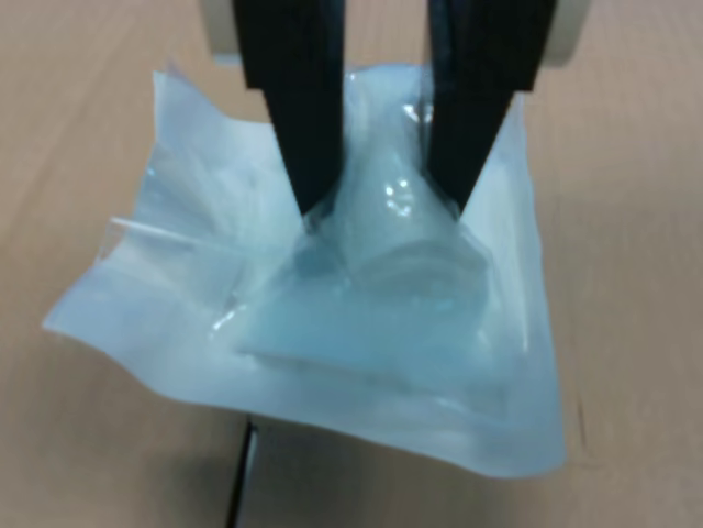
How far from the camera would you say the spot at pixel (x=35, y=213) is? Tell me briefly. That's 7.3 in.
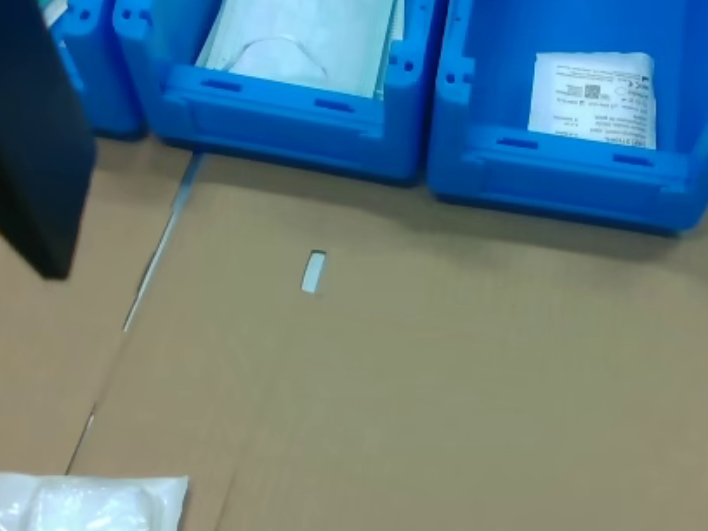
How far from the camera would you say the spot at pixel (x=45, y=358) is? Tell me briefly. That's 21.1 in.
